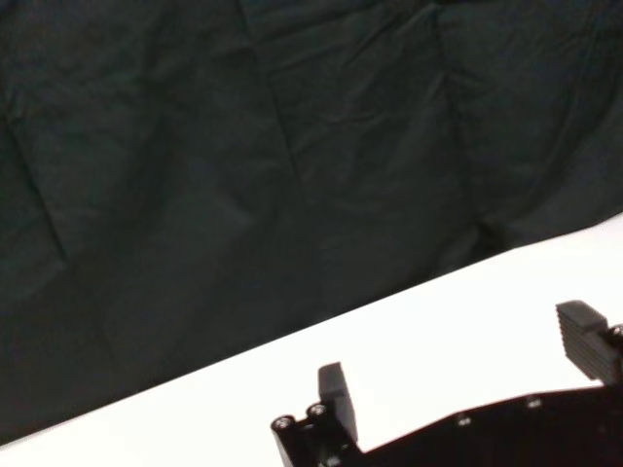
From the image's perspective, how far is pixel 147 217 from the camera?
50.3 cm

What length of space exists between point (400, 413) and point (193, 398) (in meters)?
0.21

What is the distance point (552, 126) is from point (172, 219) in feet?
1.21

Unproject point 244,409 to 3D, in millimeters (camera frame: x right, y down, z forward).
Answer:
(-59, 132, 468)

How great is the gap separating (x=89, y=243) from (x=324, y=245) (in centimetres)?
20.7

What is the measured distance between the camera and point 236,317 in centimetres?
55.2

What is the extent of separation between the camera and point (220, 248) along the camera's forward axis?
1.729ft

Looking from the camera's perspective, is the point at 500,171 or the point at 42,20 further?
the point at 500,171

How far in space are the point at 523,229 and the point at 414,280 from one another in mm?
123

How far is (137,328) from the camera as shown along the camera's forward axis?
0.53 metres

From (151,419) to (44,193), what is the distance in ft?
0.68

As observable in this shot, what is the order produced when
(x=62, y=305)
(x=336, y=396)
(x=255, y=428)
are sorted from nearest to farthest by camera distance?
1. (x=336, y=396)
2. (x=255, y=428)
3. (x=62, y=305)

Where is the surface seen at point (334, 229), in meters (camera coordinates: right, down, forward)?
(0.015, -0.014, 0.550)

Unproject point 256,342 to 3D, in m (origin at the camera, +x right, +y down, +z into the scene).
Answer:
(-0.060, 0.096, 0.568)

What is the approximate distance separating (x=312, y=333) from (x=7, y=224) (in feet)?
0.92

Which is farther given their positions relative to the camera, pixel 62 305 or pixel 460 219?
pixel 460 219

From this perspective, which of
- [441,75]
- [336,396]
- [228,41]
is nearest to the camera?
[336,396]

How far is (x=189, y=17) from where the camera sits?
17.99 inches

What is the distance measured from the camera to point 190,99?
47.9cm

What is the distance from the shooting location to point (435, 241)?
23.44 inches

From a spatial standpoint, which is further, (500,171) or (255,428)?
(500,171)

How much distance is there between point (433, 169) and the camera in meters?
0.57

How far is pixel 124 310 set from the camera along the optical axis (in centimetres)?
52.2
